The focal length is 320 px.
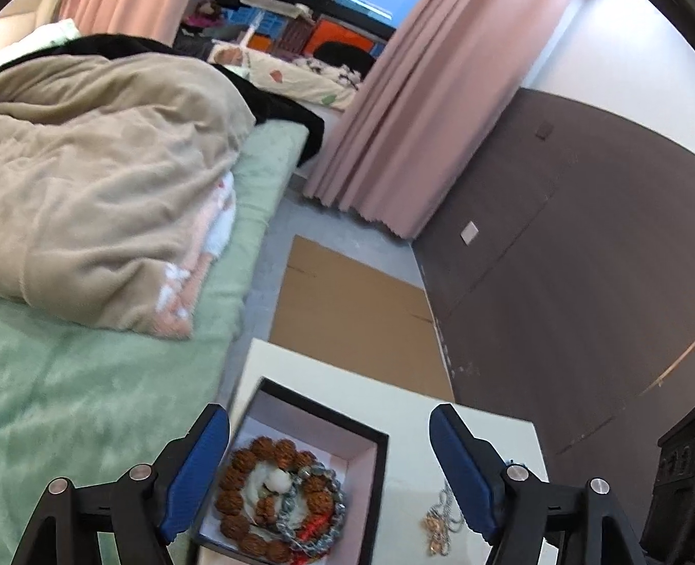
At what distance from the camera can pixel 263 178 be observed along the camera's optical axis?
613 millimetres

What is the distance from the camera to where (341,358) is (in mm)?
965

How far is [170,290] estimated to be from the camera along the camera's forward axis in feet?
0.821

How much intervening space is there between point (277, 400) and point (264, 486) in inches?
2.54

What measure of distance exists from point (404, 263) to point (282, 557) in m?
1.604

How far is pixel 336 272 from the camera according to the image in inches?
51.66

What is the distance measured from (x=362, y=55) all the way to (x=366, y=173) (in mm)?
721

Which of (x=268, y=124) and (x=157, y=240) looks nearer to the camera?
(x=157, y=240)

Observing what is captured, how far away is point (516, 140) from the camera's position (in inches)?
49.06

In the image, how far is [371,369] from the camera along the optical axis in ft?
3.242

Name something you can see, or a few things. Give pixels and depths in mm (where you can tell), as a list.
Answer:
- dark wall [582,273]: 761 mm
- white table [494,434]: 361 mm
- green sheet [17,377]
- grey-green bead bracelet [319,536]
- beige blanket [67,170]
- brown bead bracelet [242,479]

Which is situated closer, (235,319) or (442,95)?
(235,319)

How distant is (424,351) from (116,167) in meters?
1.150

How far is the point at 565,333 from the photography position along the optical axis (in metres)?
0.749

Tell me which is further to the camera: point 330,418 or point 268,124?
point 268,124

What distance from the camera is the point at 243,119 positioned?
22.53 inches

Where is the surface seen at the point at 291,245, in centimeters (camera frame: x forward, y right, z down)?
(130.0, -22.9, -15.6)

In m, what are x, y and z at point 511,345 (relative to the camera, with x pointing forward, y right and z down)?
(0.934, 0.547, 0.191)
